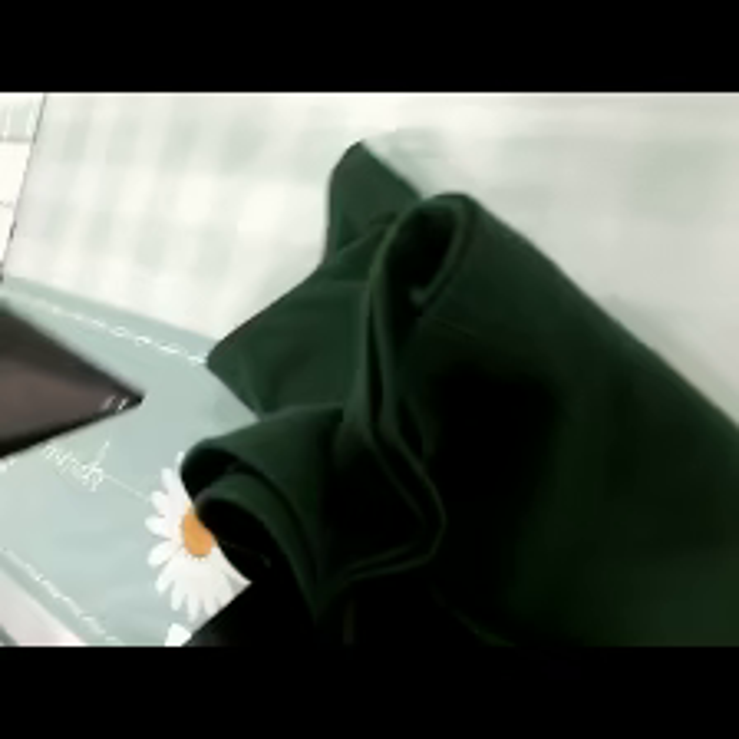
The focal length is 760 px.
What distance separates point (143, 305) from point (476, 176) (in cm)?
29.2

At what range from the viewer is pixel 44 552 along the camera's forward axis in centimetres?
61.2

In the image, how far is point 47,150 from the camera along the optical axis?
73.0cm

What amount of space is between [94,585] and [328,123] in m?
0.372

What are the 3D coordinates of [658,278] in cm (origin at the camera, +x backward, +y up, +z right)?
(-34.7, 6.0, 15.5)

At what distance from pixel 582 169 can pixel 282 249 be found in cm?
20.2

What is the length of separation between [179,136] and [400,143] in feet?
0.721

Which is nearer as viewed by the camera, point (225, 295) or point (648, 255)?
point (648, 255)

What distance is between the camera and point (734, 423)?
316 millimetres

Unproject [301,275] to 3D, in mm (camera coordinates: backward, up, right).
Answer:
(-489, 88, -12)

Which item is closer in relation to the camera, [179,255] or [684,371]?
[684,371]

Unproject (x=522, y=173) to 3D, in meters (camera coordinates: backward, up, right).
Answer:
(-0.398, 0.125, 0.106)

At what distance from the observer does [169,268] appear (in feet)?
1.900

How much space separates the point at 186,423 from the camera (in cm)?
53.4

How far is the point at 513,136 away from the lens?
405 millimetres

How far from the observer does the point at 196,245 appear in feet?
1.847

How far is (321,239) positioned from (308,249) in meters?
0.012

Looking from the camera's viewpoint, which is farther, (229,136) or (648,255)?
(229,136)

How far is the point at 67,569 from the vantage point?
59.0 cm

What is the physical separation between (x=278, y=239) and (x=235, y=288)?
0.049 metres

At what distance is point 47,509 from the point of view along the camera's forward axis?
0.621 metres
